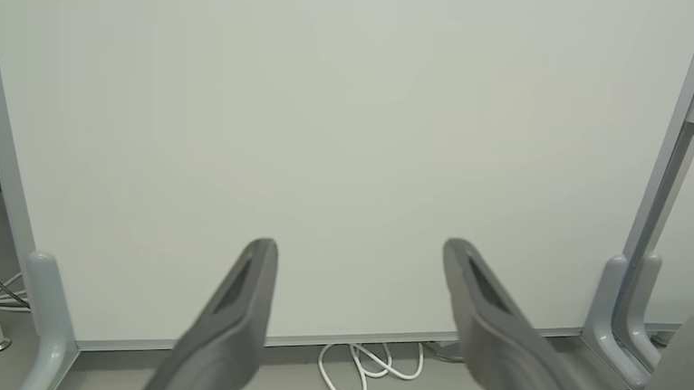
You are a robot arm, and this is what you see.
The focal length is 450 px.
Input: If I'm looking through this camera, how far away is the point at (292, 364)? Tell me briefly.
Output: The point at (292, 364) appears at a camera distance of 32.0 inches.
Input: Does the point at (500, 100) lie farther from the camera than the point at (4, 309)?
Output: no
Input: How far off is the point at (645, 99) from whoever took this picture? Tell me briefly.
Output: Seen from the camera, the point at (645, 99) lies at a depth of 26.2 inches.
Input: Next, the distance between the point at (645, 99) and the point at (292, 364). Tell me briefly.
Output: The Euclidean distance from the point at (645, 99) to the point at (292, 364) measures 29.4 inches.
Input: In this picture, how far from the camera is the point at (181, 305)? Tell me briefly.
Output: The range from the camera to the point at (181, 305) is 28.2 inches.
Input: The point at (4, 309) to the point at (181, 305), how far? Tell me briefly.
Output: The estimated distance from the point at (181, 305) to the point at (4, 309) is 18.8 inches.
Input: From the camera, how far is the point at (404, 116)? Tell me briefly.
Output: The camera is separated from the point at (404, 116) by 25.2 inches.
